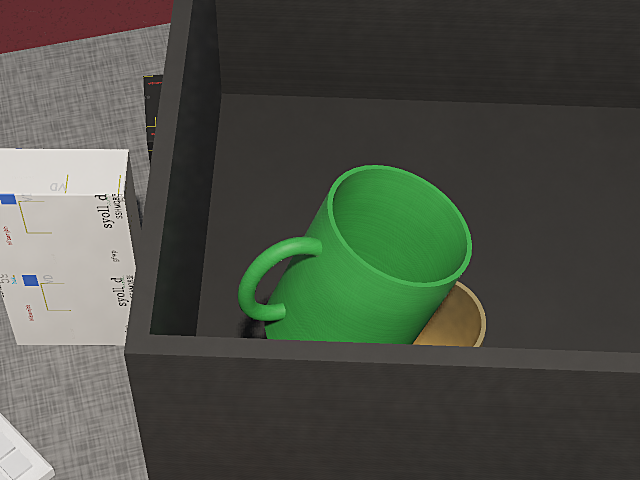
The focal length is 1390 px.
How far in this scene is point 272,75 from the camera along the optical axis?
1140mm

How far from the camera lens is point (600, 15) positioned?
1.072 m

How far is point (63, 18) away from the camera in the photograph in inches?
81.35

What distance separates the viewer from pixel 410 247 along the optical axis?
86.4cm

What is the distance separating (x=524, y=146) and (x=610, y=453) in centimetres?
36.4

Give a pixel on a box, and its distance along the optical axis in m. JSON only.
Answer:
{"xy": [68, 244], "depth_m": 0.915}

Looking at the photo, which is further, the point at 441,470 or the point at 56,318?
the point at 56,318

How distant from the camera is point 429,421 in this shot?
31.70 inches

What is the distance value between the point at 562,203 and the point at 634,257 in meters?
0.072

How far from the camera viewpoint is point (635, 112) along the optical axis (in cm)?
115.3

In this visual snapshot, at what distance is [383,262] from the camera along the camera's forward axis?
88.3 centimetres

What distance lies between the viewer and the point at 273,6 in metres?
1.077

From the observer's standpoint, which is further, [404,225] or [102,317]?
[102,317]

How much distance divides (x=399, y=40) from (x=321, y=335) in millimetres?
362

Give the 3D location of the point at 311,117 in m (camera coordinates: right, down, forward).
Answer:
(-0.007, -0.101, 1.146)

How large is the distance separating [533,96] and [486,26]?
0.301ft

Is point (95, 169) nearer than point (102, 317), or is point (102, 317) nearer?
point (95, 169)

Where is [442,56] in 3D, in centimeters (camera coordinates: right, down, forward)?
(9.8, -14.7, 111.5)
